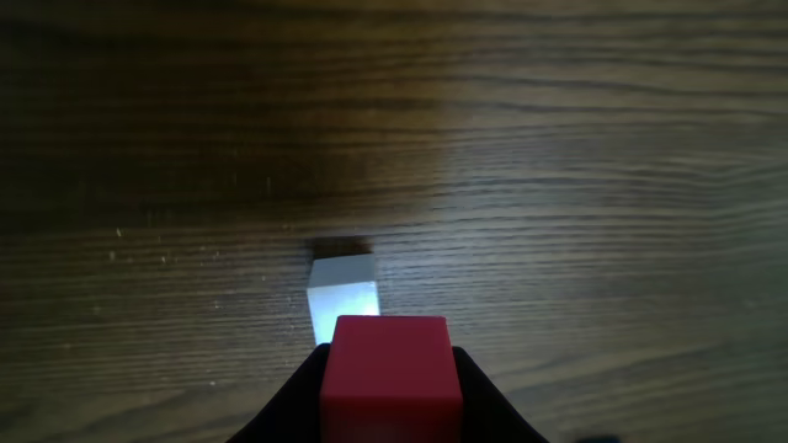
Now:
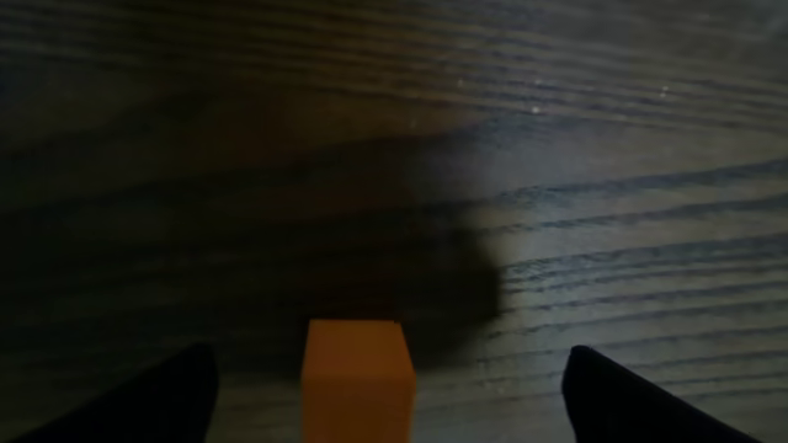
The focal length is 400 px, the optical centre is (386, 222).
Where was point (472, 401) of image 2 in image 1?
out of view
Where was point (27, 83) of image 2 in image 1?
out of view
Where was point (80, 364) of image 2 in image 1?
out of view
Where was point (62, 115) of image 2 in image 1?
out of view
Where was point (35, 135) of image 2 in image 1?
out of view
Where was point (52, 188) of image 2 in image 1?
out of view
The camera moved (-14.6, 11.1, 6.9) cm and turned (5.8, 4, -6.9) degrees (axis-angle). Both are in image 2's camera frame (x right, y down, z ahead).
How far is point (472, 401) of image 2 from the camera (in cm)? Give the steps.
In image 1: out of view, so can't triangulate
Depth by eye ~ 12.3 cm
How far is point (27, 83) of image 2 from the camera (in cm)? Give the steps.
In image 1: out of view, so can't triangulate
Depth by eye ~ 9.1 cm
